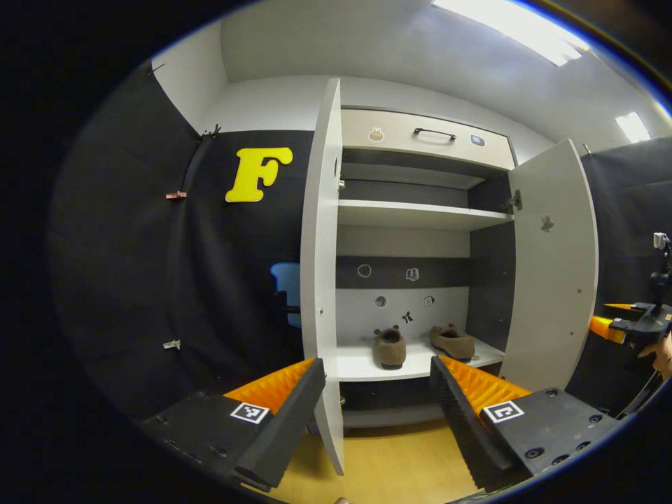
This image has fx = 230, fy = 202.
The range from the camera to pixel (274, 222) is 93.7 centimeters.
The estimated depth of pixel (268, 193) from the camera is 94.3 centimeters.
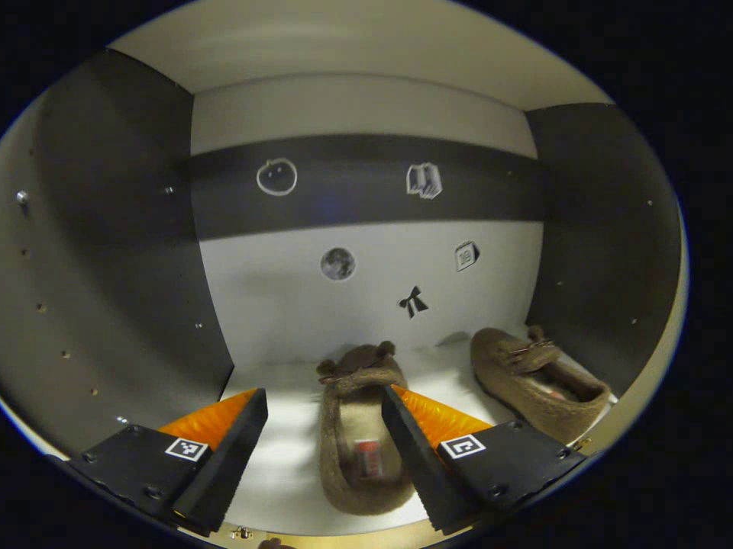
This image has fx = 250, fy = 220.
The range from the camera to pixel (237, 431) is 7.5 centimeters.
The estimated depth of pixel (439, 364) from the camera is 31.1 centimeters.
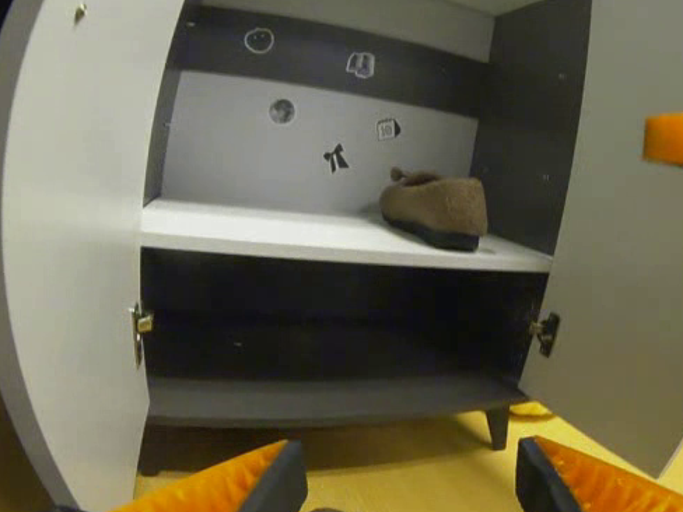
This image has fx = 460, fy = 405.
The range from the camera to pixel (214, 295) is 68.3 centimeters.
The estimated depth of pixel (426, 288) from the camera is 76.6 centimeters.
